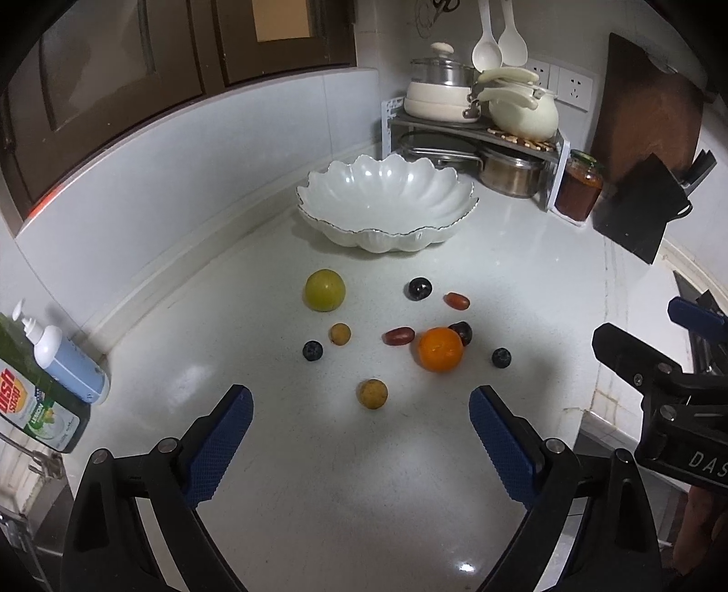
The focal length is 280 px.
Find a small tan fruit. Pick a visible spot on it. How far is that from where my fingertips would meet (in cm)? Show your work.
Where the fingertips would meet: pixel (360, 381), depth ≈ 13.1 cm
Small tan fruit: pixel (372, 394), depth ≈ 24.4 cm
Ahead = object depth − fingertip depth = 24.4 − 13.1 = 11.3 cm
Right of the fingertips ≈ 1.1 cm
Down from the fingertips ≈ 4.2 cm
Total distance = √(ahead² + right² + down²) = √(11.3² + 1.1² + 4.2²) = 12.1 cm
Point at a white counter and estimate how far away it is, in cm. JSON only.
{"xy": [318, 477], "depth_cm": 21.1}
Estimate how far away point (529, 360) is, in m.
0.269
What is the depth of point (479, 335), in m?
0.296
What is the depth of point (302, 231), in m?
0.448
